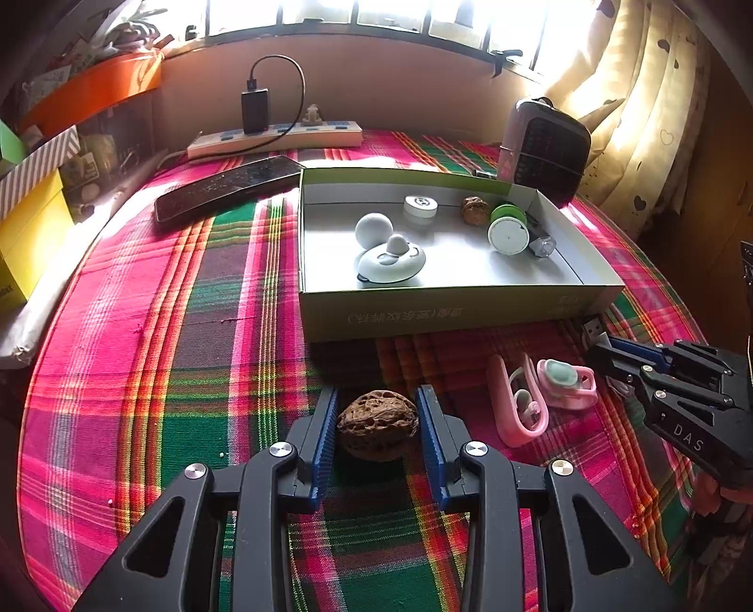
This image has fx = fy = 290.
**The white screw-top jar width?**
About 2.6 centimeters.

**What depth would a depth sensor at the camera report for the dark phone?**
About 23.2 centimeters.

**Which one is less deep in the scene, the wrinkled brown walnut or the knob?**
Going with the wrinkled brown walnut.

